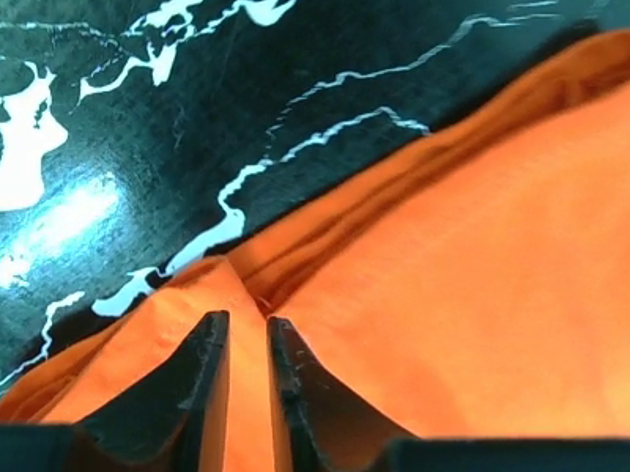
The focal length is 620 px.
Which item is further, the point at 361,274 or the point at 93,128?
the point at 361,274

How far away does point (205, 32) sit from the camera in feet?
0.478

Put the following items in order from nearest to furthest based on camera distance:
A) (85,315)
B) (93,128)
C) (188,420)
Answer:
(188,420) → (93,128) → (85,315)

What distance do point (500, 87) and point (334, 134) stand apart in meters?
0.045

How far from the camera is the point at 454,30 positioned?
158 mm

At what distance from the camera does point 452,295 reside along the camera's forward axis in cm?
18.8

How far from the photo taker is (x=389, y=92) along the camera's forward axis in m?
0.162

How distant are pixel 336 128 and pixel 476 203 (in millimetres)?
44

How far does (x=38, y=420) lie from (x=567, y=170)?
0.168 meters

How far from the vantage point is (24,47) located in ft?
0.455

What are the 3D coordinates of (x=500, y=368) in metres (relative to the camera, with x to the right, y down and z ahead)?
(0.060, 0.044, 0.207)

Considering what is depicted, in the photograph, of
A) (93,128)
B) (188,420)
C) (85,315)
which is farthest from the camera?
(85,315)

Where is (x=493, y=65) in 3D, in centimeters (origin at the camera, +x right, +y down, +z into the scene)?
(4.6, -4.4, 16.4)

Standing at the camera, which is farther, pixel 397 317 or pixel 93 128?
pixel 397 317

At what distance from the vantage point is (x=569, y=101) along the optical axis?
0.548 ft

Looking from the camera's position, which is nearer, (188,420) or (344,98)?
(188,420)

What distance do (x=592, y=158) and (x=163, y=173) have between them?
0.115 meters

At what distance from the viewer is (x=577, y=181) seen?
0.578 feet

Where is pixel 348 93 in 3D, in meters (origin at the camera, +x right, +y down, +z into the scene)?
(0.008, -0.036, 0.159)

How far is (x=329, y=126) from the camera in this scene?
0.534 feet

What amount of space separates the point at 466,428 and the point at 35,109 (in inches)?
6.66

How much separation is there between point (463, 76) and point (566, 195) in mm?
46

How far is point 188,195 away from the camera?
163mm
